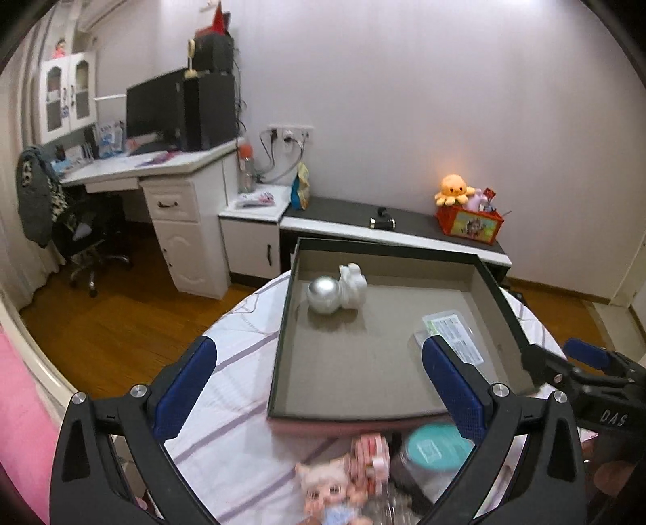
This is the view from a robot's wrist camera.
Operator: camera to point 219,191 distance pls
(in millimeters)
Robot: Point 219,191 sits about 1055 mm away.
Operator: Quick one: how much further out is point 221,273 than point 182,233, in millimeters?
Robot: 224 mm.
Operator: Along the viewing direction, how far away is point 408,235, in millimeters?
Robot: It's about 1082 mm away.
